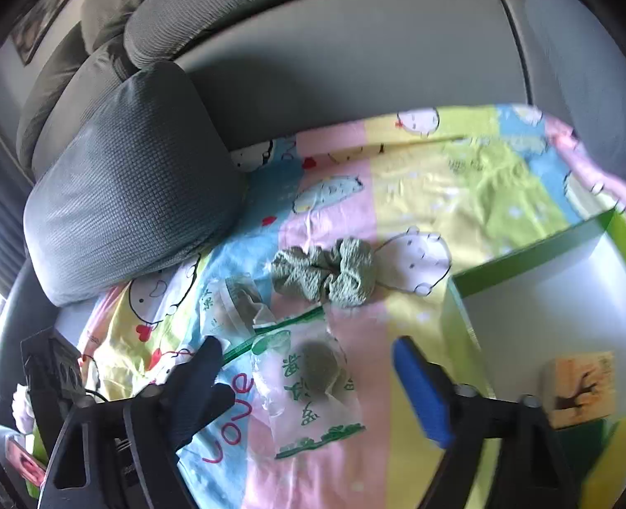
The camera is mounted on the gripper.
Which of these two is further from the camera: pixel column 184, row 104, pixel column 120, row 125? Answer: Pixel column 184, row 104
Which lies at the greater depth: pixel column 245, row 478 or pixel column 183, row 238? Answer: Pixel column 183, row 238
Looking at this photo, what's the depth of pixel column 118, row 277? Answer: 13.7 inches
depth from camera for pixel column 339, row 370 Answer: 6.3 inches
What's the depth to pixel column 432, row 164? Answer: 12.4 inches
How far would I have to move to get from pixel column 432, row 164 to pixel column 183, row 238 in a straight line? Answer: 14.5 inches
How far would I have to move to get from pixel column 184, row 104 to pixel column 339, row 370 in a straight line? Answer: 16.0 inches
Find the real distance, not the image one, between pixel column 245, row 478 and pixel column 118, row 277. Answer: 14.9 inches
